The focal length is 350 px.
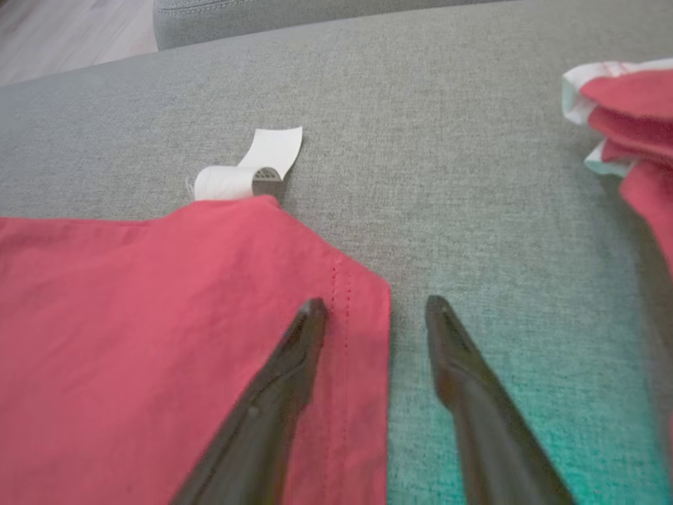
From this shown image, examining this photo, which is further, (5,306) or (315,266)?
(5,306)

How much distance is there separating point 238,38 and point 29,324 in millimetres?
223

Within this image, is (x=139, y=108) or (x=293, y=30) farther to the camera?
(x=293, y=30)

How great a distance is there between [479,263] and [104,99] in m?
0.25

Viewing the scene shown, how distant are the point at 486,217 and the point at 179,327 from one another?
0.355 ft

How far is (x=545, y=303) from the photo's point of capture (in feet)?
0.33

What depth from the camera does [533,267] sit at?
106 mm

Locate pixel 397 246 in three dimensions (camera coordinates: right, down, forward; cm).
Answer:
(2.2, -0.2, 12.1)

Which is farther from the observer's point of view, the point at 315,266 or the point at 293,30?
the point at 293,30

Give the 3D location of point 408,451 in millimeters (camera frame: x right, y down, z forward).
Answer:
(20, 55, 90)

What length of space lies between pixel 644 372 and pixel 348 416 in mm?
84

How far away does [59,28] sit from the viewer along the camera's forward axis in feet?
4.71

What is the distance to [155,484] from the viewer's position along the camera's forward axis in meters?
0.09

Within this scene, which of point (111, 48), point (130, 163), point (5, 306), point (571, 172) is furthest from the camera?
point (111, 48)

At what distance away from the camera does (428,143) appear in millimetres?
143

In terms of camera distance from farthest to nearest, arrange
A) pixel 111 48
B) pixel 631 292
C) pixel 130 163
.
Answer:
pixel 111 48
pixel 130 163
pixel 631 292

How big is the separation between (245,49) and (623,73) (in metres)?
0.21

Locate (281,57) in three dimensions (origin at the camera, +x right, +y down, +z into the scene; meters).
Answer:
(-0.032, -0.114, 0.215)

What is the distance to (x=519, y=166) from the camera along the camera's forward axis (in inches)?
4.98

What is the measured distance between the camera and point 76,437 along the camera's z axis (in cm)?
10.9

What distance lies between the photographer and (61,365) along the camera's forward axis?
0.13m

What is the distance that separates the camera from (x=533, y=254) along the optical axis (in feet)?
0.35

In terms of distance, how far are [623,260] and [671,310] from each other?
19mm
